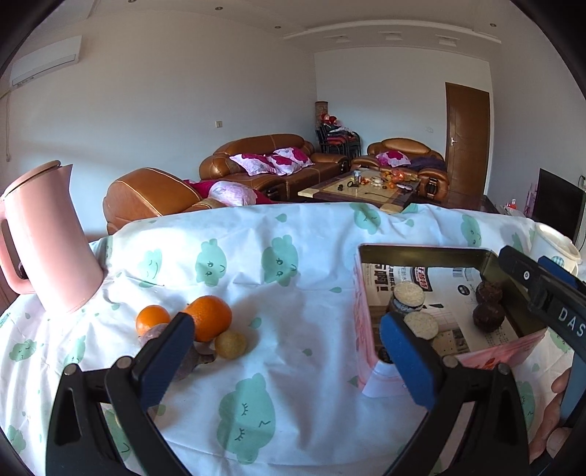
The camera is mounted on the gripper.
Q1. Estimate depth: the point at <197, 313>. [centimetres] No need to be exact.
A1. 17

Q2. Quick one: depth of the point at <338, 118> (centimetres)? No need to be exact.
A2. 383

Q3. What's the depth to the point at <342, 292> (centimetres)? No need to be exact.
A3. 24

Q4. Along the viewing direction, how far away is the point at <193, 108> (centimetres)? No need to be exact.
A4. 206

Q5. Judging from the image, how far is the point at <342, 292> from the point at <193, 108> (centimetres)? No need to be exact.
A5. 274

